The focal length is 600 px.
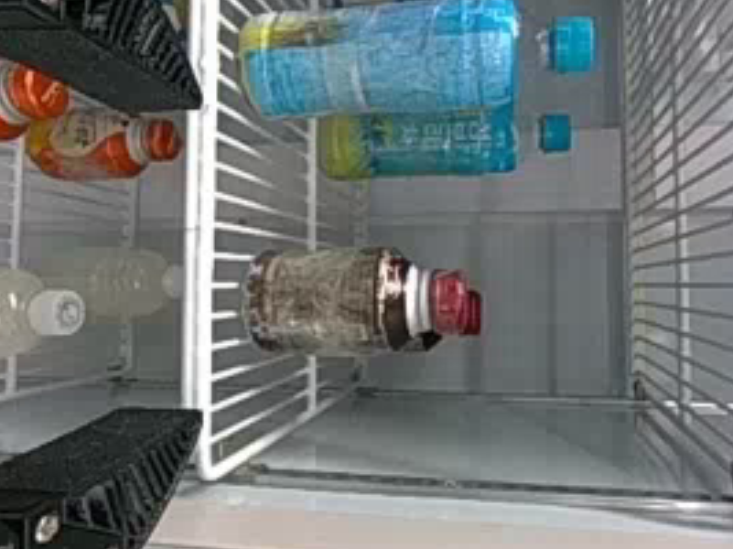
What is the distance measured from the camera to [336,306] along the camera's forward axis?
34.0cm

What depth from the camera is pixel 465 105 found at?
1.128 feet

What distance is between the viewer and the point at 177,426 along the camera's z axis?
15.9 centimetres

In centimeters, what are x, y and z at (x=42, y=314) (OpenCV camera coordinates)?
(-21.2, 2.6, 40.9)

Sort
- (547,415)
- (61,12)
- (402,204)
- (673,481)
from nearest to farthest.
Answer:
(61,12) < (673,481) < (547,415) < (402,204)

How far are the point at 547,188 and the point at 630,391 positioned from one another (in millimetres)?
219

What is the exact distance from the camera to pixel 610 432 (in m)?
0.450

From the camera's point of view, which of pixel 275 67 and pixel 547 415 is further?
pixel 547 415

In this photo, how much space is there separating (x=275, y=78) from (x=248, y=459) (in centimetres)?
23.3

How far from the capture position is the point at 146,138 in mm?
543

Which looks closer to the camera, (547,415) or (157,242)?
(547,415)

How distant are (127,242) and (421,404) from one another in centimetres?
39.5

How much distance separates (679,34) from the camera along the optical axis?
1.332ft

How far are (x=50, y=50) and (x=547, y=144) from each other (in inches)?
15.34

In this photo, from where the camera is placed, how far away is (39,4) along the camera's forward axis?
0.117m

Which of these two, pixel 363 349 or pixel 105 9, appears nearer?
pixel 105 9

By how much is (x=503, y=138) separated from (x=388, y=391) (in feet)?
0.959

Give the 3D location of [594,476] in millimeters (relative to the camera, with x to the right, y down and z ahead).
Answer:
(132, 117, 338)

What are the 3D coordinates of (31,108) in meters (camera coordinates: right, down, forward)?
(-0.222, -0.111, 0.411)

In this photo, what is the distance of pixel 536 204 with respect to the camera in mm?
603

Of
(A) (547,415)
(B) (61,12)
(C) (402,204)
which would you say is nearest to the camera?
(B) (61,12)

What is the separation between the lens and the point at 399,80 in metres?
0.336

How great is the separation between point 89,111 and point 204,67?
0.278m
